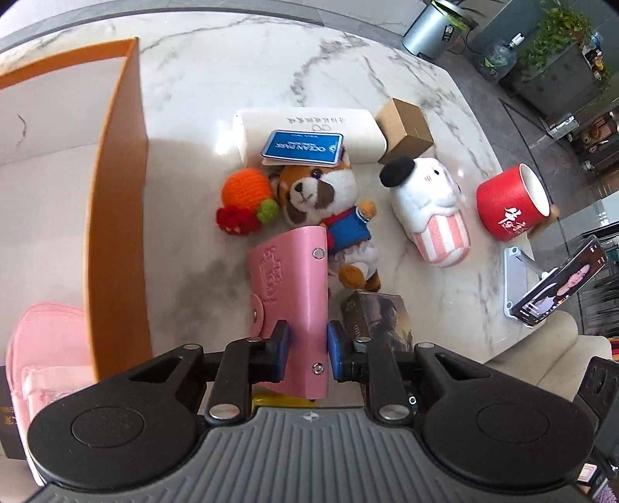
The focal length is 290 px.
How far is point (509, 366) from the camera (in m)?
0.35
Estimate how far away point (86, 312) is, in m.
0.08
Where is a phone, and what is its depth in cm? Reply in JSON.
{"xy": [544, 292], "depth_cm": 27.3}
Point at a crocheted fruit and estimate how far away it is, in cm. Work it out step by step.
Position in the image: (250, 205)
Endpoints: (215, 215), (271, 189)
Size in the image = sqrt((271 - 215)^2 + (215 - 189)^2) = 62 px
Real size: about 4.7 cm
Depth = focal length * real size / size in the image = 290 * 4.7 / 62 = 22.0 cm
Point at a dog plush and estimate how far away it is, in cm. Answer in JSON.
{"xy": [312, 196], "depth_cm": 20.7}
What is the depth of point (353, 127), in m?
0.28
